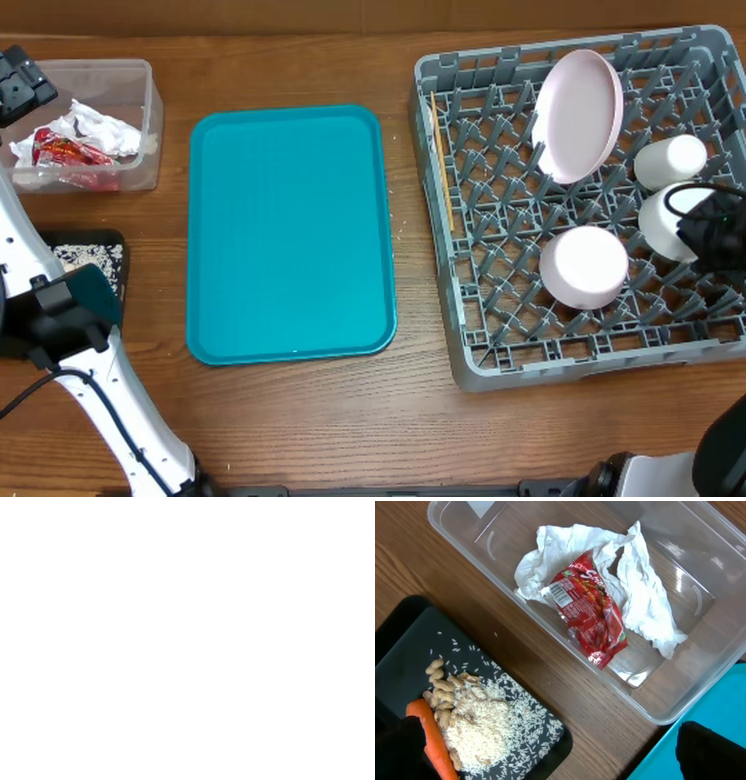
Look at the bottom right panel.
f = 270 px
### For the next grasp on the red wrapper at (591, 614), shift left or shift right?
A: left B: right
B

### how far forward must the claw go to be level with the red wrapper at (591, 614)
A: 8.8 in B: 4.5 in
A

